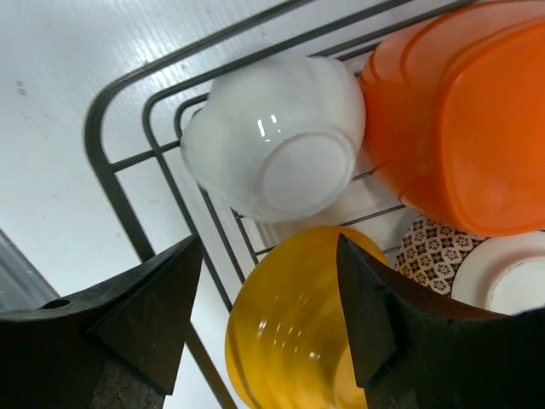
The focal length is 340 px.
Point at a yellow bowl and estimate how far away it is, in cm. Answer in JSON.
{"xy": [298, 333], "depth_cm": 15.8}
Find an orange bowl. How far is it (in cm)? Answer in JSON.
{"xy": [460, 112], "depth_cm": 12.4}
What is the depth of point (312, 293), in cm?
16.0
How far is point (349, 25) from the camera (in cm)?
20.2
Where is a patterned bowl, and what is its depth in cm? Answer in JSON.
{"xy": [430, 250], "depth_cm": 20.1}
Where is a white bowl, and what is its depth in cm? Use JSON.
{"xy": [272, 137], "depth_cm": 14.1}
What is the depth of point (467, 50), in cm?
12.3
